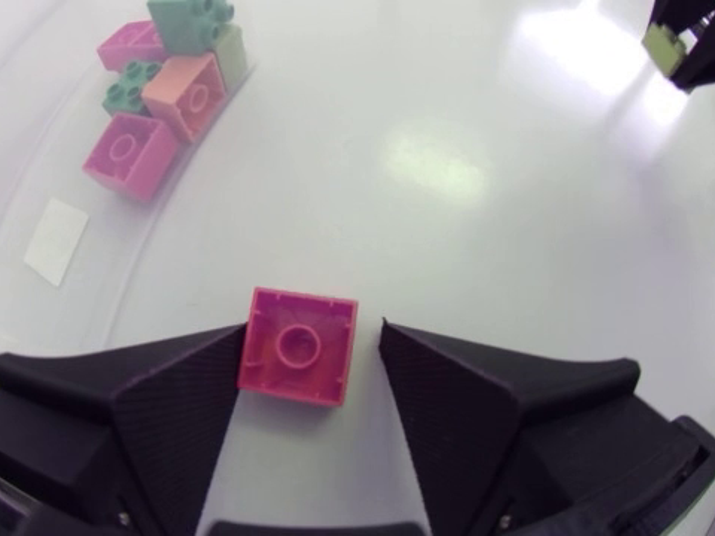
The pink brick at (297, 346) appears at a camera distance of 10.3 centimetres.
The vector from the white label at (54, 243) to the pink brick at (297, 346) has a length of 14.0 centimetres.
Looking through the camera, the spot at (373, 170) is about 13.6 centimetres away.
